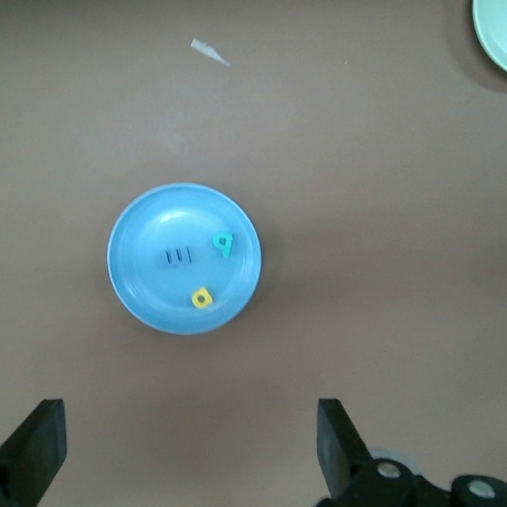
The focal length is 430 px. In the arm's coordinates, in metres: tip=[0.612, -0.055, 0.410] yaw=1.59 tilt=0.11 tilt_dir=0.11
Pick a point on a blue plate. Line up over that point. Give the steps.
Blue plate: pixel (145, 242)
Where the gripper would land: (208, 233)
Offset right in the picture ≈ -0.084 m
Offset up in the picture ≈ -0.009 m
Picture right, in the arm's axes = (cos(yaw), sin(yaw)) = (cos(1.59), sin(1.59)) = (-0.019, 1.000)
Picture up, in the arm's axes = (-sin(yaw), cos(yaw)) = (-1.000, -0.019)
Move = offset right × picture right + offset up × picture up = -0.084 × (-0.019, 1.000) + (-0.009) × (-1.000, -0.019) = (0.011, -0.084) m
New position = tip + move = (0.612, -0.055) + (0.011, -0.084) = (0.623, -0.139) m
Length of the move = √(0.011² + (-0.084)²) = 0.085 m
Lined up to begin with (within 0.02 m)? 0.085 ≥ 0.02, so no
